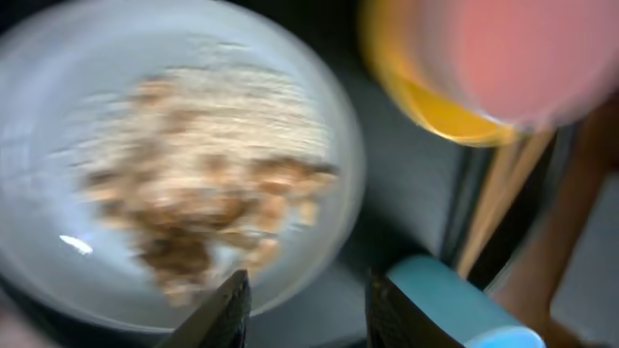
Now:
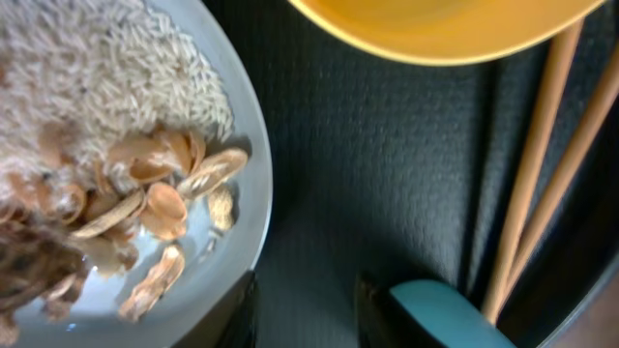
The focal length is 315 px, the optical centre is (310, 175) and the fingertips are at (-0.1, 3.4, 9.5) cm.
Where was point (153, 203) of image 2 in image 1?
[267, 209]
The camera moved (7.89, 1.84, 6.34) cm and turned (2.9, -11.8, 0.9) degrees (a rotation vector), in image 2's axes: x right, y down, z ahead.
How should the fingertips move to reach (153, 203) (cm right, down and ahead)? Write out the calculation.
Match in image 1: (267, 209)
Lens distortion: small
Without the rotation = (267, 209) rotated by (-2.9, 11.8, -0.9) degrees = (333, 225)
Disparity in x = 333 - 153 = 180 px
Pixels from centre = 333 - 310 = 23 px
Depth = (focal length * move right - pixels from centre * move ahead) / disparity = (315 * 7.89 - 23 * 6.34) / 180 = (2485.35 - 145.82) / 180 = 2339.53 / 180 = 13.0 cm
Right of the camera = (x - centre x) * depth / focal length = (153 - 310) * 13.0 / 315 = -6.5 cm
Down from the camera = (y - centre y) * depth / focal length = (203 - 175) * 13.0 / 315 = 1.2 cm
From the fingertips = (right, down, depth) - fingertips = (-6.5, 1.2, 13.0) - (-0.1, 3.4, 9.5) = (-6.4, -2.2, 3.5) cm
Between the fingers? no
